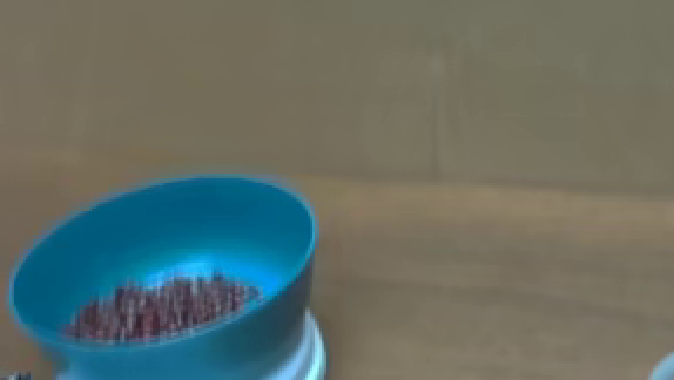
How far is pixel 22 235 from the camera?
688 mm

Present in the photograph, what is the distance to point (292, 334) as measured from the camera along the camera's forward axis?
1.423 feet

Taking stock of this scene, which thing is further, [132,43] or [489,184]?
[132,43]

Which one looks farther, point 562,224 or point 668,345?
point 562,224

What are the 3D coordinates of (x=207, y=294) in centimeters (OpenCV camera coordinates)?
(-8.0, 6.6, 50.3)

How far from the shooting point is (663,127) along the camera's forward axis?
606 mm

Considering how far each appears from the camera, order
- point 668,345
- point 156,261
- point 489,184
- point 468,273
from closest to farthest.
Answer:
point 668,345 < point 156,261 < point 468,273 < point 489,184

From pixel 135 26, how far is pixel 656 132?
1.598 ft

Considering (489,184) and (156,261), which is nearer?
(156,261)

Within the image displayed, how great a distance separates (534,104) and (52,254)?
389 millimetres

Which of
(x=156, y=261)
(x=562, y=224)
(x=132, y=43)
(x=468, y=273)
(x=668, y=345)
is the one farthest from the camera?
(x=132, y=43)

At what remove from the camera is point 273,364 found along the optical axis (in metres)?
0.43

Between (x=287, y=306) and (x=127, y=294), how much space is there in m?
0.14

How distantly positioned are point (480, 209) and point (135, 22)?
37.0cm

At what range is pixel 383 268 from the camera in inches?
23.03

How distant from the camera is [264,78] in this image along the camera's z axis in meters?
0.72

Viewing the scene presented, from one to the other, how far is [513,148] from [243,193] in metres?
0.27

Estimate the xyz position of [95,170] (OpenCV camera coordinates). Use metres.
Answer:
(-0.237, -0.021, 0.787)

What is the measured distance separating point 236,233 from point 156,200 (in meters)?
0.06

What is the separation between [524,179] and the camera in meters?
0.67

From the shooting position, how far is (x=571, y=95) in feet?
2.04

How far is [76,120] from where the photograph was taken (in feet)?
2.69

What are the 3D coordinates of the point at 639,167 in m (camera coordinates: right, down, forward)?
(0.260, -0.019, 0.630)
